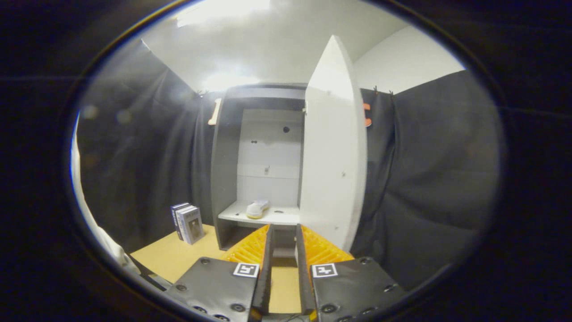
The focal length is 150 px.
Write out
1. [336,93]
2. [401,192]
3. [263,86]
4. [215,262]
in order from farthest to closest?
1. [401,192]
2. [263,86]
3. [336,93]
4. [215,262]

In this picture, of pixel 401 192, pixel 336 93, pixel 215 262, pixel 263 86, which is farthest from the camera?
pixel 401 192

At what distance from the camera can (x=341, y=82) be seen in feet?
0.67

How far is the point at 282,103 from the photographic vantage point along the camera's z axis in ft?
2.03

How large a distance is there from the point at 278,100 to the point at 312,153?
13.57 inches

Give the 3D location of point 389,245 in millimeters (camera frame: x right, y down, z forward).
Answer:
(784, 712, 793)

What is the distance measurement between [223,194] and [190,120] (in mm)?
791

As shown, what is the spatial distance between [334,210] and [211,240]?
857 mm

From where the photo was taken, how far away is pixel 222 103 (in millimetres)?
485

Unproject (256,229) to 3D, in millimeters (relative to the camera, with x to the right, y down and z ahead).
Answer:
(-193, 412, 753)

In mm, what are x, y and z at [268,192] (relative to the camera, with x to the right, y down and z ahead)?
(-120, 169, 810)

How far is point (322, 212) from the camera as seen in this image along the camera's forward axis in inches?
11.15

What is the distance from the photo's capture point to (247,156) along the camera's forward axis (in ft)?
2.63

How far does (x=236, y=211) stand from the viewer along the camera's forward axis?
0.59 metres

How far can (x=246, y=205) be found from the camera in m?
0.71

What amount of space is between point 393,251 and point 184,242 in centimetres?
145.8

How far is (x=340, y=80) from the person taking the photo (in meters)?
0.21

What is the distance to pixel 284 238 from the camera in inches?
26.56

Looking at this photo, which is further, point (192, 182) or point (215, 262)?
point (192, 182)

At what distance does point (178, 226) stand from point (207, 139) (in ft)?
2.39

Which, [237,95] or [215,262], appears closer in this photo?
[215,262]

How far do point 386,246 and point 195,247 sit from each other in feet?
4.48

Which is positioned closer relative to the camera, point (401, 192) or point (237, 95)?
point (237, 95)
